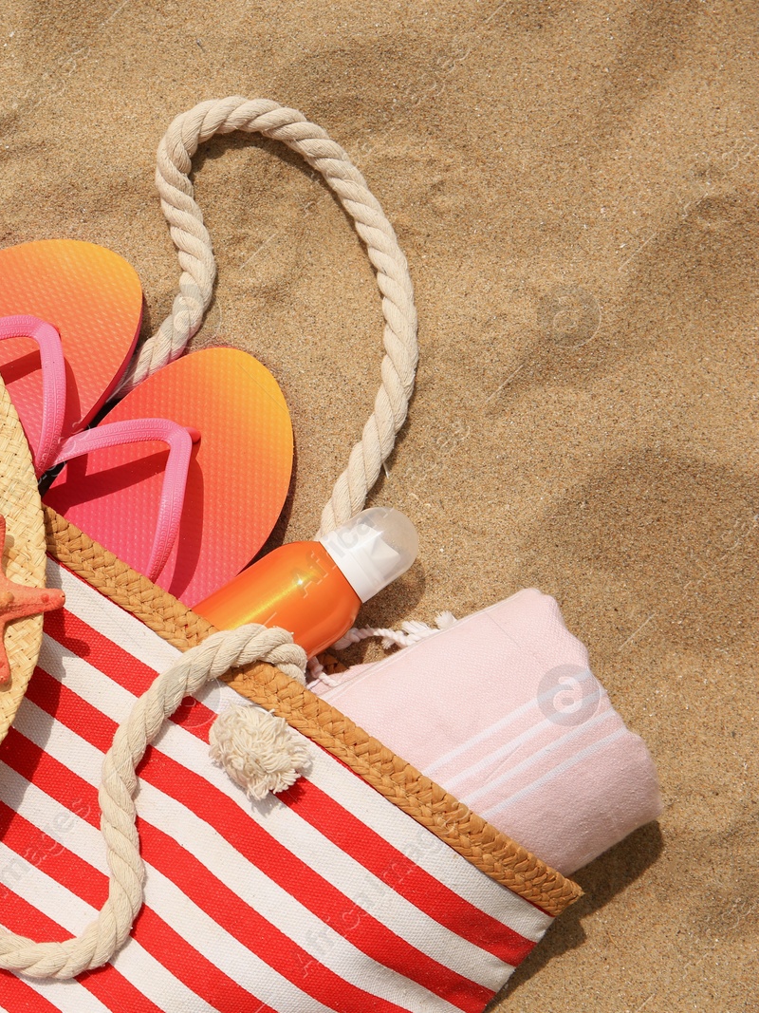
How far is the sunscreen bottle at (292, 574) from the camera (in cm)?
154.7
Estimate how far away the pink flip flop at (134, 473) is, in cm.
160.5
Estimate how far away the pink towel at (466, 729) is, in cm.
150.6
